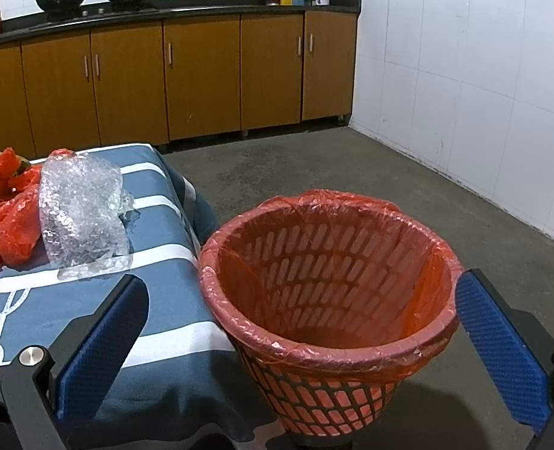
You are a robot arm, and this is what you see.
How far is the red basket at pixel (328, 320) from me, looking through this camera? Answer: 0.6 metres
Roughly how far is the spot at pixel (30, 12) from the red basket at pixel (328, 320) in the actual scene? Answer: 2.4 metres
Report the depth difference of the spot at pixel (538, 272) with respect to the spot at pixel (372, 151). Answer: -0.9 metres
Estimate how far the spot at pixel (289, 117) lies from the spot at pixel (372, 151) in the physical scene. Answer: 0.5 metres
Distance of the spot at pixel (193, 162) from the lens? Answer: 1.9 metres
